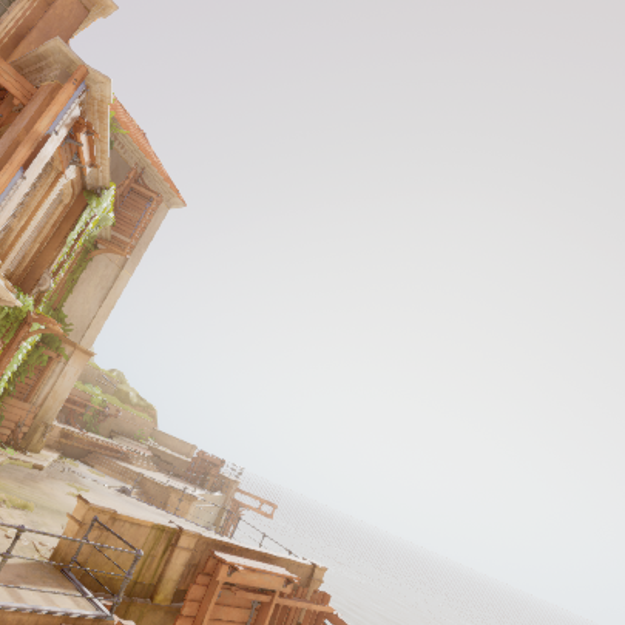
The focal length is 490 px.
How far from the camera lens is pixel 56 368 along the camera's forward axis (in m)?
20.2

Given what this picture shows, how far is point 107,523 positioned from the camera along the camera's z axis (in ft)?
31.2

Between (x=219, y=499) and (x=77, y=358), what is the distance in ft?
55.8

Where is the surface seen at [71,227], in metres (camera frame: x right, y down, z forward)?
(-7.55, -2.68, 15.04)

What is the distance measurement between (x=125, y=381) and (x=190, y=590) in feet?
112

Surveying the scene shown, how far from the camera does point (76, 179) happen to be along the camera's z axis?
14261 millimetres

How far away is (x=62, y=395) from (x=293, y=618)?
43.1 feet

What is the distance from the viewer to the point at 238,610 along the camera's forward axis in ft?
39.5

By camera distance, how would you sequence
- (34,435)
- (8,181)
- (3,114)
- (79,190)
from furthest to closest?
(34,435), (79,190), (3,114), (8,181)

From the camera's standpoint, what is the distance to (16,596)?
7.16m

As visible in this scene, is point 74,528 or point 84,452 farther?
point 84,452

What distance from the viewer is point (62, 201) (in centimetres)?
1468

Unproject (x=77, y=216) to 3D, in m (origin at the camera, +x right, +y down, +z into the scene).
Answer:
(-7.41, -3.04, 15.15)

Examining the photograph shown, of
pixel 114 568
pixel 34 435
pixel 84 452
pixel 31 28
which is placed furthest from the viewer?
pixel 84 452

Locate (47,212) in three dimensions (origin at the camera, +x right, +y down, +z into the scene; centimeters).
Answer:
(-798, -303, 1439)

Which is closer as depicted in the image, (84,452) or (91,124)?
(91,124)

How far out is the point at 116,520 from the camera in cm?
978

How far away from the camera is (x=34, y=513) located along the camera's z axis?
11.9 meters

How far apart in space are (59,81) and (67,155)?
2.33 m

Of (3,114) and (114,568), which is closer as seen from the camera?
(114,568)

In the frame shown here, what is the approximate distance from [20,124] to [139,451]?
2493 centimetres

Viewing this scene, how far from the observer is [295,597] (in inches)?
534

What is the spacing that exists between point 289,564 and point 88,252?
14321mm
